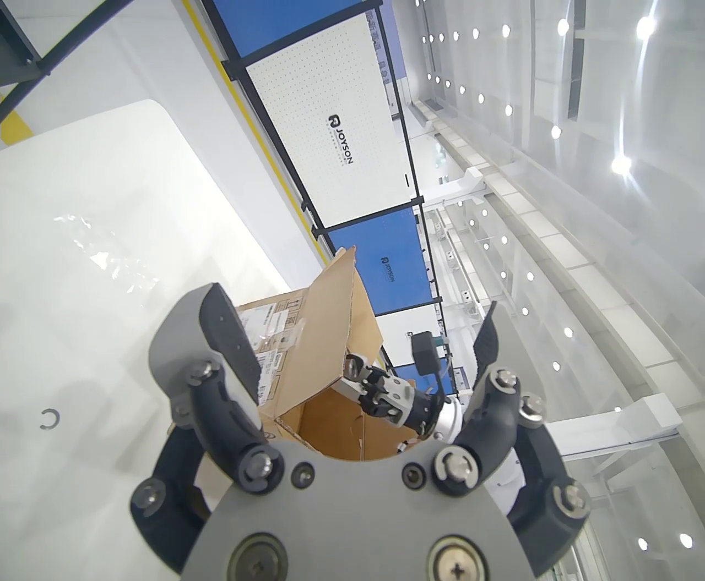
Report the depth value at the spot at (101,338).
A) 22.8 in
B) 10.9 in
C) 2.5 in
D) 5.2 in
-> B
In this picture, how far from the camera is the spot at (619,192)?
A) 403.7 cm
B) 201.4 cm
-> A
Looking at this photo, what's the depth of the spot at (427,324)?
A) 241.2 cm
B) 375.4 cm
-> B
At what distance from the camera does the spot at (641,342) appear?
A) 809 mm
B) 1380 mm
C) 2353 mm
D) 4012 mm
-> D
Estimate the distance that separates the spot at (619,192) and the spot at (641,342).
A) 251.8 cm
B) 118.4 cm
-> A
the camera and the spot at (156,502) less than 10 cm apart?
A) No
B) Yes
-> B
